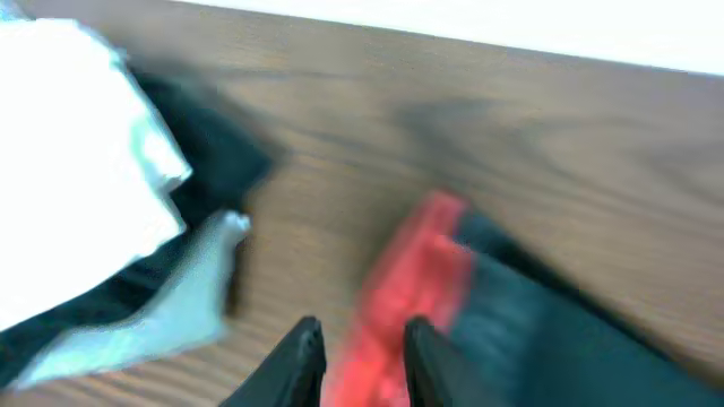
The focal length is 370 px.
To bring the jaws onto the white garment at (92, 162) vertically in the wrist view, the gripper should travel 13 mm up.
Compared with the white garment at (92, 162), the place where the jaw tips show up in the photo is lower.
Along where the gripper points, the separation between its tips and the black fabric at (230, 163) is 153 mm.
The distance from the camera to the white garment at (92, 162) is 177 mm.
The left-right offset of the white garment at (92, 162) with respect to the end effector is 132 mm to the left.
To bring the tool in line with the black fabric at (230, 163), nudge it left.
